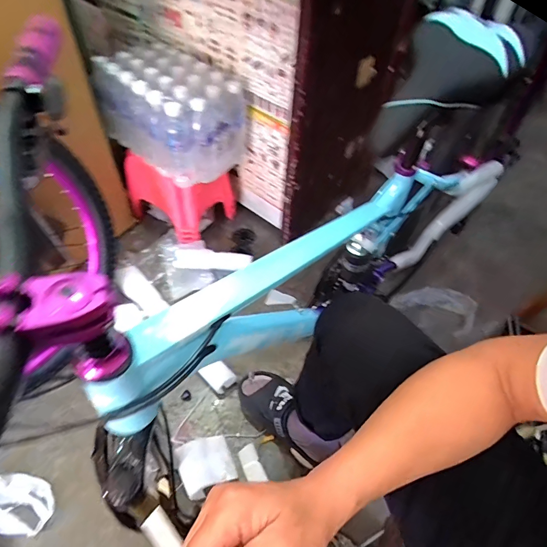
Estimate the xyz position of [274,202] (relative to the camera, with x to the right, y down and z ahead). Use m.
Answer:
(0.002, -0.223, 1.186)

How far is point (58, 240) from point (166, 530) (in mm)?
954

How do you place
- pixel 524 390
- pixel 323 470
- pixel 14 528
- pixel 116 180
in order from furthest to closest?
pixel 116 180, pixel 14 528, pixel 524 390, pixel 323 470

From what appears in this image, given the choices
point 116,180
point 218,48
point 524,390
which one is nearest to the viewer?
point 524,390

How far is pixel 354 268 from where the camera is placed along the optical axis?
2.361ft

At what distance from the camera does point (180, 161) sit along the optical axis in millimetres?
947

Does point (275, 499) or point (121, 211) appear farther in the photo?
point (121, 211)

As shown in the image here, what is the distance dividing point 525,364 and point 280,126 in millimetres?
798

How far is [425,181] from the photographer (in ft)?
2.35

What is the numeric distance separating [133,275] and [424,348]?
82.1 centimetres

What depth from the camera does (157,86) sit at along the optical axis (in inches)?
35.75

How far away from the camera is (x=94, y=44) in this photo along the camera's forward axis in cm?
134.9

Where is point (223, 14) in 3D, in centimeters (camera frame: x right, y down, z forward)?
(-11.7, -60.0, 88.0)

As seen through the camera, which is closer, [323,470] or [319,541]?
[319,541]

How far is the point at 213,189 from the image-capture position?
116.4 cm

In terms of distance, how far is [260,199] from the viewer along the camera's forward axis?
4.027ft

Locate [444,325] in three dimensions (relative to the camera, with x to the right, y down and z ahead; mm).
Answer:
(478, 144, 1063)

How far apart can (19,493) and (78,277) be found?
2.530 ft

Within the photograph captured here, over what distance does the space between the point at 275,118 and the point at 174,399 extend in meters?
0.73

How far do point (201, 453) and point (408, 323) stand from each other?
563 millimetres

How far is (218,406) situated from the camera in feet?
3.05

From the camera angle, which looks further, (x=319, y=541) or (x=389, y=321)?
(x=389, y=321)

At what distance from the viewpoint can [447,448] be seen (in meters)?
0.35
